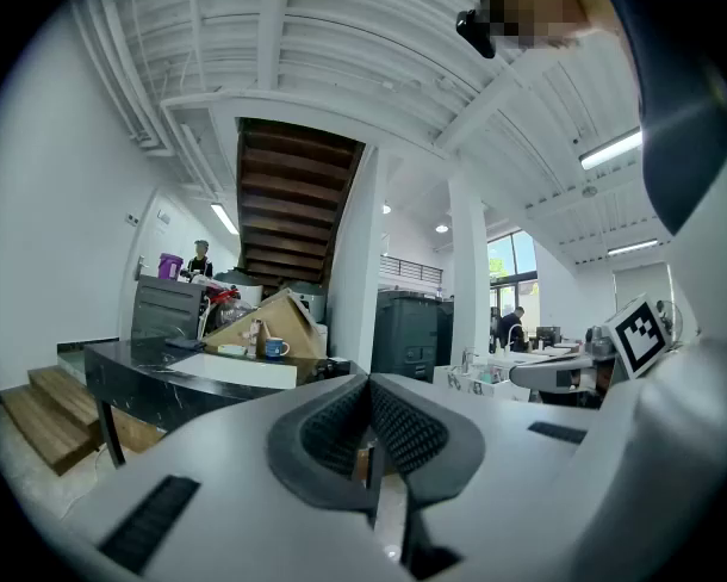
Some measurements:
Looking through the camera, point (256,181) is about 162 cm away.
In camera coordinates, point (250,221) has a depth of 196 cm.
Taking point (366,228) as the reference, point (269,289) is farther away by 120 cm.
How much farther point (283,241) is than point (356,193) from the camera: 34 cm.
